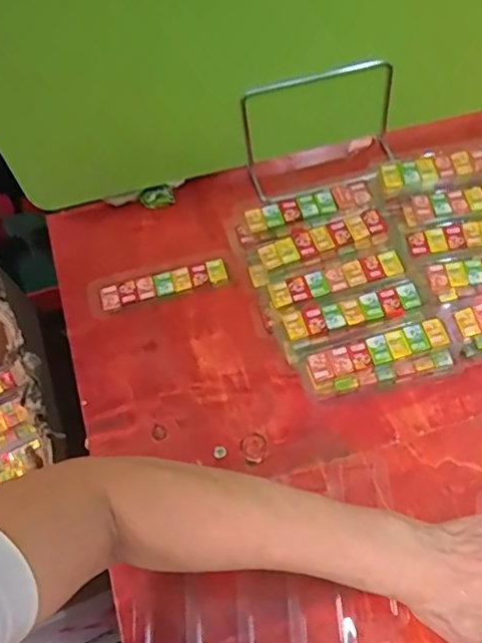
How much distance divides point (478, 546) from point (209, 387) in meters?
0.266

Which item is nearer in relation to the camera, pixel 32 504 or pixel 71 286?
pixel 32 504

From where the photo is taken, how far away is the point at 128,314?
56.9 cm

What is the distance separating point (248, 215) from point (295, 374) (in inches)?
6.51

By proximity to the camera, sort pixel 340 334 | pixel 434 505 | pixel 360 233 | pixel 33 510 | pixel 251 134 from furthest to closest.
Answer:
pixel 251 134, pixel 360 233, pixel 340 334, pixel 434 505, pixel 33 510

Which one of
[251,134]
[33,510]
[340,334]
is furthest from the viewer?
[251,134]

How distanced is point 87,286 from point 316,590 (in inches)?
14.32

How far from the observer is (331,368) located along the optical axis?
0.465m

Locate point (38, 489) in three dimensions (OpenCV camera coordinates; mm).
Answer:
(-112, 95, 318)

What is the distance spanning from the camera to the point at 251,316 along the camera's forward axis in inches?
21.14

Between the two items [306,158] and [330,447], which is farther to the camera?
[306,158]

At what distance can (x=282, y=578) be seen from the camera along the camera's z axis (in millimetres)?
404

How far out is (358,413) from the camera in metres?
0.472

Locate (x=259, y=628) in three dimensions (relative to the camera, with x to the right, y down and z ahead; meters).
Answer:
(0.012, 0.225, 0.377)

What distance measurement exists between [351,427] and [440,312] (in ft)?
0.413

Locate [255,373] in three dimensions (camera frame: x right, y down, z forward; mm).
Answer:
(14, 50, 512)

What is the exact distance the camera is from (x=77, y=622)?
0.801 metres

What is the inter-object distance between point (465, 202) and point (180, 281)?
0.916 feet

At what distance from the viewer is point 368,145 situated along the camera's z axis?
2.181ft

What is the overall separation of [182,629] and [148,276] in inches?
13.05

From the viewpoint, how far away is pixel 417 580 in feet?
1.047

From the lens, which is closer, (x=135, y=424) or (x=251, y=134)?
(x=135, y=424)

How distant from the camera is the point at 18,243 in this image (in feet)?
5.288
